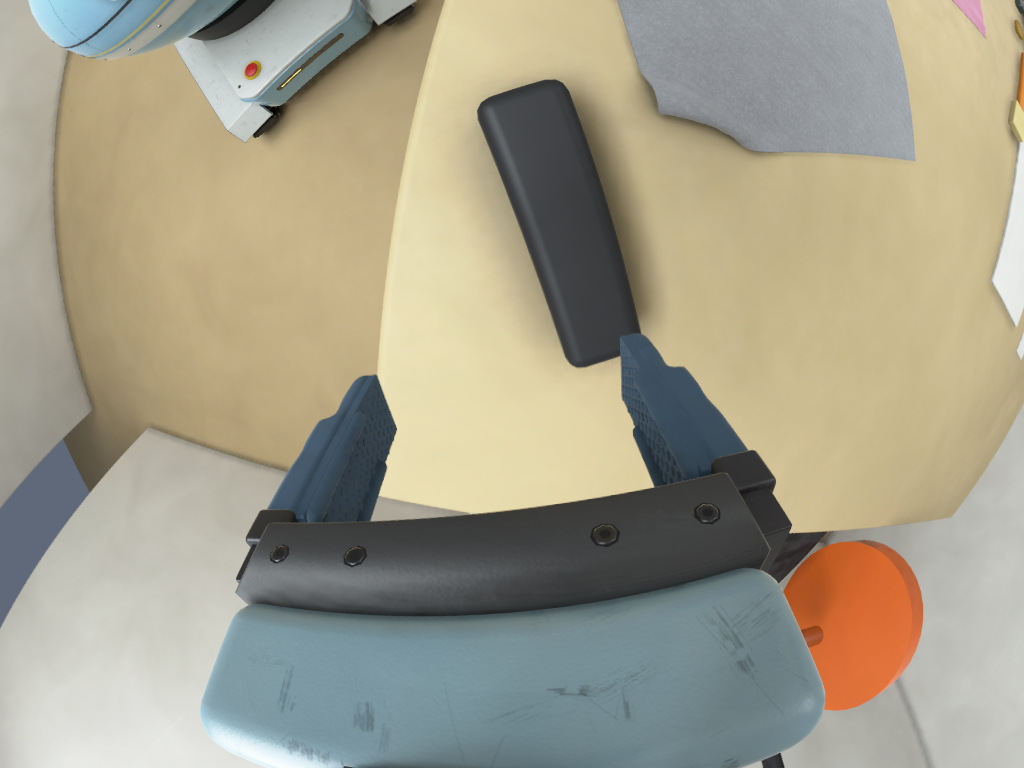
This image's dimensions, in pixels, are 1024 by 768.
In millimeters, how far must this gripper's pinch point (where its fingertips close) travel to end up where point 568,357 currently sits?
135

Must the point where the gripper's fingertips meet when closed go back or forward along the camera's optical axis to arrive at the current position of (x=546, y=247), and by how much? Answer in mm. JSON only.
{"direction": "forward", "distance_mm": 81}

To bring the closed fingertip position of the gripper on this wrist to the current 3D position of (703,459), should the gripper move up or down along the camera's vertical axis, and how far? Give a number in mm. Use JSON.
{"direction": "down", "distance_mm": 17}

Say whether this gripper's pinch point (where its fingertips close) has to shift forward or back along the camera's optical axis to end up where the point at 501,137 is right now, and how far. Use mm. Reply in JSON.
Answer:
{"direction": "forward", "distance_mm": 47}

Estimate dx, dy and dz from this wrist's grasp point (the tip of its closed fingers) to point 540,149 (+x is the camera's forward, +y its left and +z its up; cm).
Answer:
(5.0, -2.1, 13.9)

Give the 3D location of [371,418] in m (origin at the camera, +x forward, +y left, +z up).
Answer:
(0.138, 0.052, -0.013)

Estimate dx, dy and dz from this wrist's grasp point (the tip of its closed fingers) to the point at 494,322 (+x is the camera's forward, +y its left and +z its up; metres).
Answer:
(0.159, 0.010, 0.050)

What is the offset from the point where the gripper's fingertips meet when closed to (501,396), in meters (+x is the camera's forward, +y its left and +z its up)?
(0.194, 0.005, -0.011)

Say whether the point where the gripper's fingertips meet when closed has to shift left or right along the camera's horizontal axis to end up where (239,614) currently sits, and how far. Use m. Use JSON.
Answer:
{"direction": "left", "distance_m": 0.044}

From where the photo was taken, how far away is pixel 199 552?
3.008ft

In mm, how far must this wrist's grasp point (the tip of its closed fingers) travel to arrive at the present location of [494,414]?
206

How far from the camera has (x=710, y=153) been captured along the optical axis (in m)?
0.241

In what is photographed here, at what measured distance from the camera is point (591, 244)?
0.234m

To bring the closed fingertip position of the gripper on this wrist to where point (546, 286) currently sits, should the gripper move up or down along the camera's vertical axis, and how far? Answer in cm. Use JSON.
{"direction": "up", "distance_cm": 6.5}

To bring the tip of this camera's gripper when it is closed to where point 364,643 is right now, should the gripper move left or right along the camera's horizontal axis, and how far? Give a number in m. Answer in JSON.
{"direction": "left", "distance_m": 0.017}

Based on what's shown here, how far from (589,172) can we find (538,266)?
2.73 inches

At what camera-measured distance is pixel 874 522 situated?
52.1cm

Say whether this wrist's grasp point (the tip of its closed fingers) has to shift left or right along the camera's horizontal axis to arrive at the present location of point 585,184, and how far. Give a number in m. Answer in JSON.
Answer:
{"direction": "right", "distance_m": 0.049}

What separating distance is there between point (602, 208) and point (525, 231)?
5.1cm

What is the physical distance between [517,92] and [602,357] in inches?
7.36
